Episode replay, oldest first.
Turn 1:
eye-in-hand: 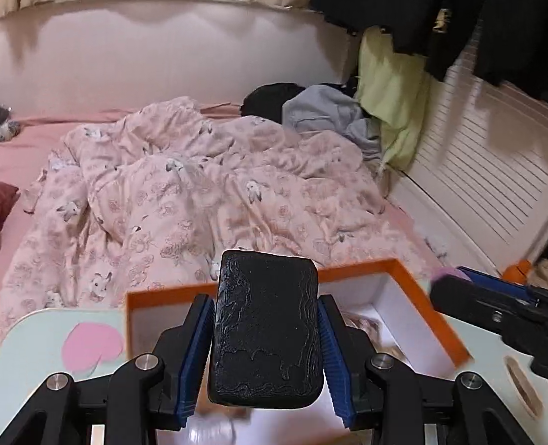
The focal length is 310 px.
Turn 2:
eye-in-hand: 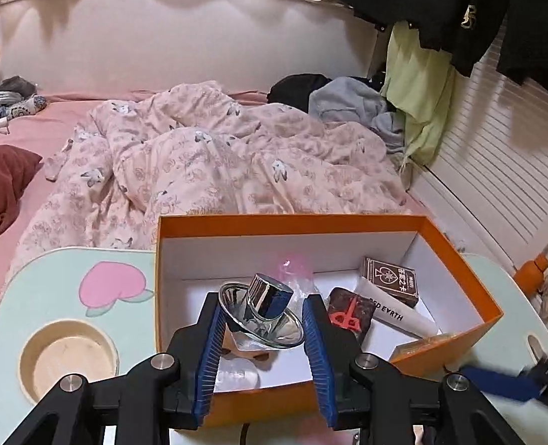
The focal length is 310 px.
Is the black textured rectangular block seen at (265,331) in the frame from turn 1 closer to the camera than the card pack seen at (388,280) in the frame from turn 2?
Yes.
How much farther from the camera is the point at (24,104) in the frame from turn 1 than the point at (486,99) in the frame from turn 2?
26.2 centimetres.
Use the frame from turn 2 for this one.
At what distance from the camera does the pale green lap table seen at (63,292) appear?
20.3 centimetres.
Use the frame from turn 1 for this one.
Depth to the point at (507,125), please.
63.0 centimetres.
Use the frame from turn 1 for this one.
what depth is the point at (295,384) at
8.9 centimetres.
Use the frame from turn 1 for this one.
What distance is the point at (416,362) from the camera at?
24.6 centimetres.
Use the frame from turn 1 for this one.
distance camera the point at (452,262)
85.1 centimetres.
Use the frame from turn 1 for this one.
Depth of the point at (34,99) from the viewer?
100.9 centimetres.
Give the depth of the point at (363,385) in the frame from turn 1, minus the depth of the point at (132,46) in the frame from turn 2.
-101.7 centimetres.
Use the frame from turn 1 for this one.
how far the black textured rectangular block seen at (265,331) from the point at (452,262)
94.7 centimetres.
